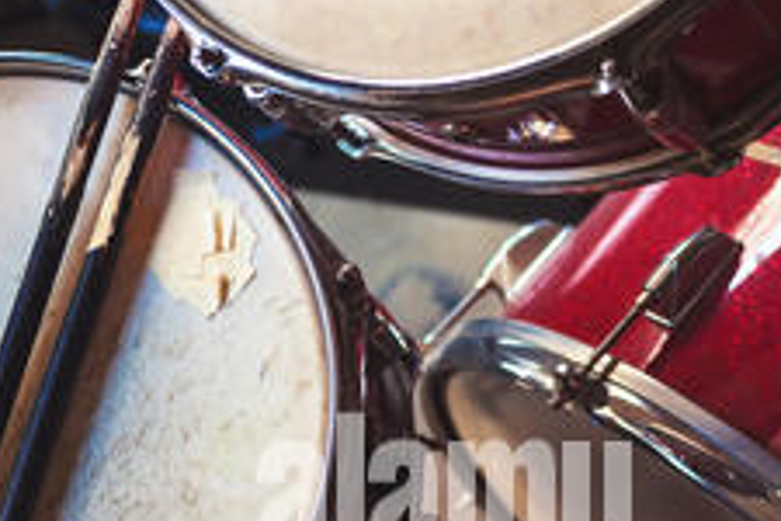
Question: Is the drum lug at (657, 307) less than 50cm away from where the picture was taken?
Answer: no

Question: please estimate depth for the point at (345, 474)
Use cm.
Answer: 99.2cm

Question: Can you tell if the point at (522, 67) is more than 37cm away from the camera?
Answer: yes

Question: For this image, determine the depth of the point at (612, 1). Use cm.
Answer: 89.9cm

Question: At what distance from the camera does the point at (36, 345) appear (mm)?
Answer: 1034mm

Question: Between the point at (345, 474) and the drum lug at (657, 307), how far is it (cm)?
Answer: 17.5cm

